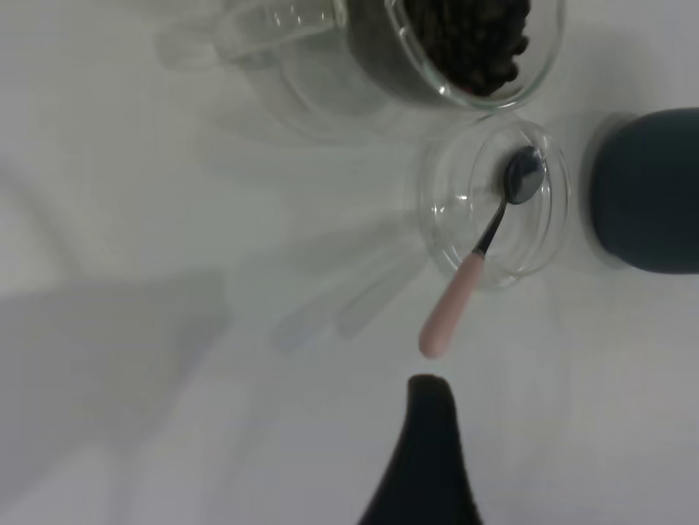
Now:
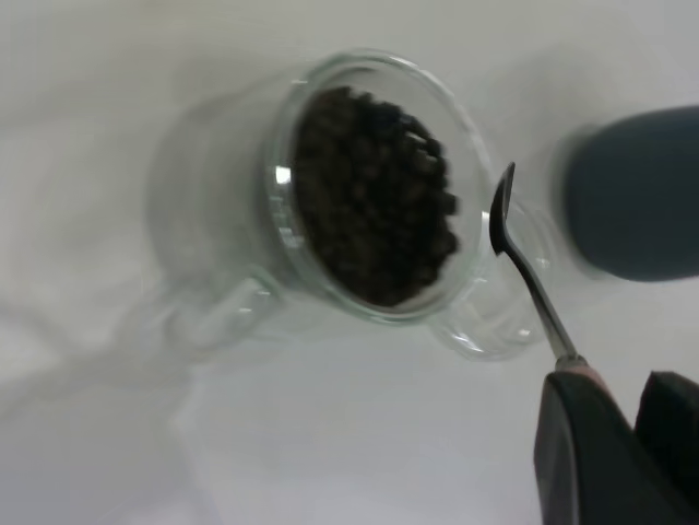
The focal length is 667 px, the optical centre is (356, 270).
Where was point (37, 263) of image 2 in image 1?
out of view
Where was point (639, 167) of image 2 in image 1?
[681, 142]
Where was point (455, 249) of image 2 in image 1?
[513, 80]
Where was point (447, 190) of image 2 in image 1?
[523, 24]
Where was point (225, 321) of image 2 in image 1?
[261, 94]
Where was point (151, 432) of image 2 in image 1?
[157, 154]
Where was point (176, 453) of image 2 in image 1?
[172, 188]
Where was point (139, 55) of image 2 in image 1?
out of view
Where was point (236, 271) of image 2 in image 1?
[287, 55]
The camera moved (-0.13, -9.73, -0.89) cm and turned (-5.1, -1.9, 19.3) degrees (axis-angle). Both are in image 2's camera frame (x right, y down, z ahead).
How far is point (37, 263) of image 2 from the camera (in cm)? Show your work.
Match in image 1: out of view, so can't triangulate
Depth by eye ≈ 23.0 cm
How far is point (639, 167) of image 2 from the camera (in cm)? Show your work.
Match in image 1: (681, 142)
Lens distortion: small
Without the rotation = (681, 142) rotated by (5.1, 1.9, -19.3) degrees = (644, -32)
Parallax in y = -32 - 167 = -199 px
Pixels from centre = -32 - 270 = -302 px
Depth = (focal length × move down - pixels from centre × move ahead) / parallax = (667 × (-9.73) - (-302) × (-0.89)) / (-199) = (-6489.91 - 268.78) / (-199) = -6758.69 / (-199) = 34.0 cm
